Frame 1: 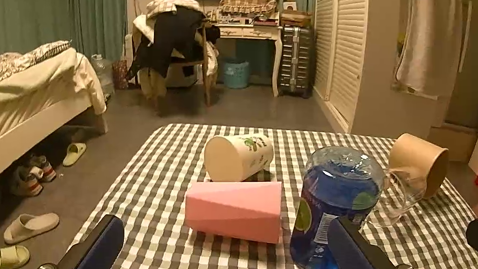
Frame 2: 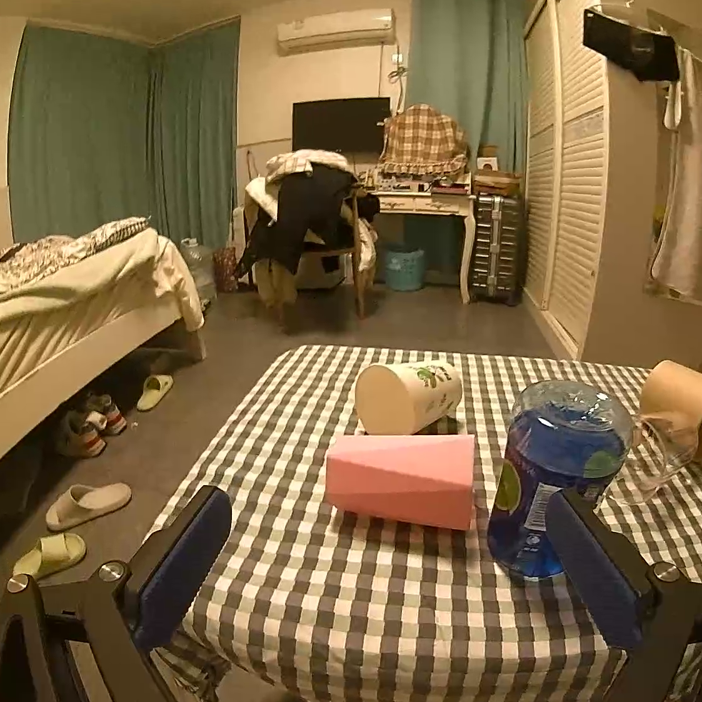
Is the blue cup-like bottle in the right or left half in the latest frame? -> Right
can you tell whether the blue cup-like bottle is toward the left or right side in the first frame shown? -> Right
